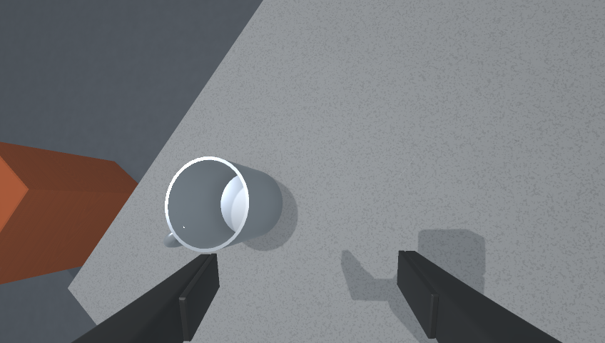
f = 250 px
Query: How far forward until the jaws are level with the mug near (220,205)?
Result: about 20.7 centimeters
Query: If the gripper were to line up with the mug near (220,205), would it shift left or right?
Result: left
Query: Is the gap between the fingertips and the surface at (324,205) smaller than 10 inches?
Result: yes
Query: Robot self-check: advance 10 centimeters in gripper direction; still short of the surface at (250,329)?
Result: yes
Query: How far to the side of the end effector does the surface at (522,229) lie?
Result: 21.5 centimeters to the right
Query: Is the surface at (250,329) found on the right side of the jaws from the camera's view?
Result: no
